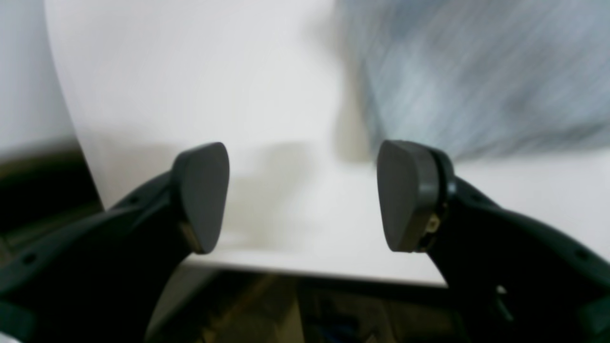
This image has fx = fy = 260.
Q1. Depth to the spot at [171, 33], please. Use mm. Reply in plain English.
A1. Seen from the camera, the spot at [171, 33] lies at a depth of 202 mm.

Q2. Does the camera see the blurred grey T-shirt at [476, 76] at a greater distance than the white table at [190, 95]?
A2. No.

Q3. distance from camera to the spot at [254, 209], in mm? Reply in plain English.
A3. Seen from the camera, the spot at [254, 209] lies at a depth of 225 mm.

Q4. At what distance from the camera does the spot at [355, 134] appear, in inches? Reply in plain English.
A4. The distance between the lens and the spot at [355, 134] is 7.1 in.

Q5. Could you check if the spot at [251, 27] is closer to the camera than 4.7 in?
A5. No.

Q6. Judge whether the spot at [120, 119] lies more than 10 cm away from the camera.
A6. Yes.

